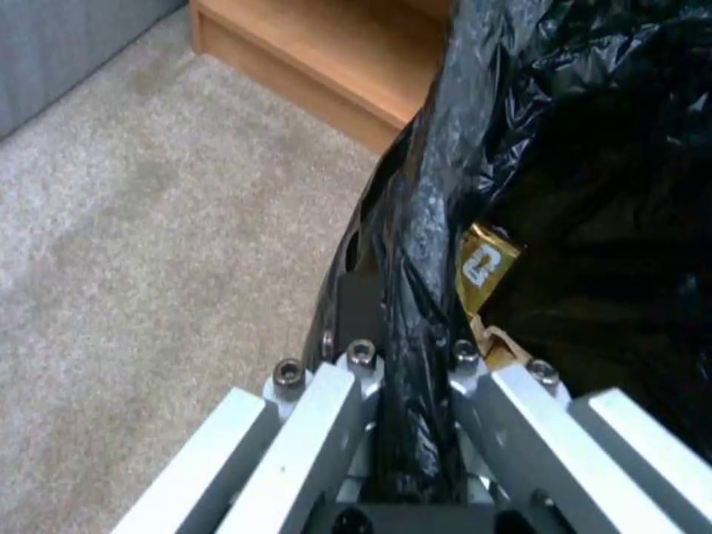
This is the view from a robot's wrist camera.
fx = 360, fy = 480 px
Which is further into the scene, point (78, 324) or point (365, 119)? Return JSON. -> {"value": "point (365, 119)"}
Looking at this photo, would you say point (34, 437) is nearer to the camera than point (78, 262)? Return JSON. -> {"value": true}
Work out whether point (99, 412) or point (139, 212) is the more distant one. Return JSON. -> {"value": "point (139, 212)"}
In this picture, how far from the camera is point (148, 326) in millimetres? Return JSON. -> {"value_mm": 373}
